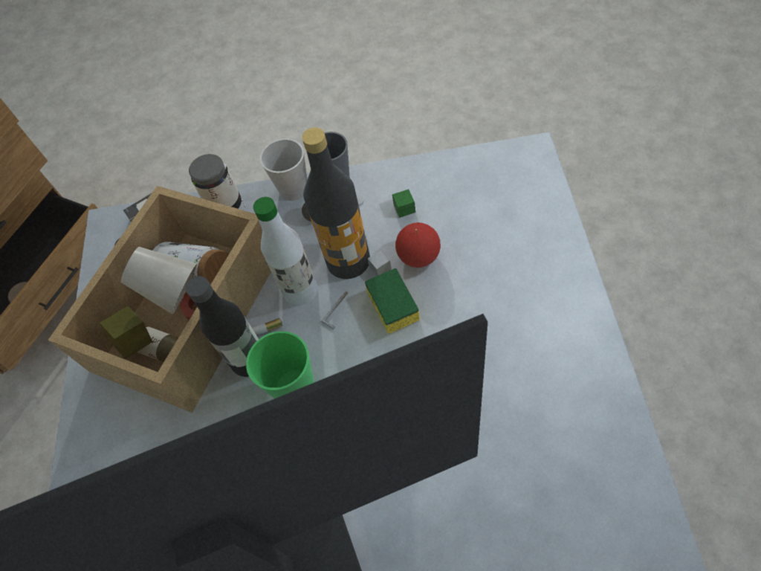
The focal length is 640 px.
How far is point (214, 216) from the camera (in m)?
1.05
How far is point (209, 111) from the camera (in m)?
2.67
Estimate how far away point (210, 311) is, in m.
0.85
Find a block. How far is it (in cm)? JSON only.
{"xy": [403, 203], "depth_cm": 110.1}
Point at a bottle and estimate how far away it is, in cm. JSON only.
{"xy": [334, 210], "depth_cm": 91.3}
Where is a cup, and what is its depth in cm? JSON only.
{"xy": [282, 160], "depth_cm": 115.9}
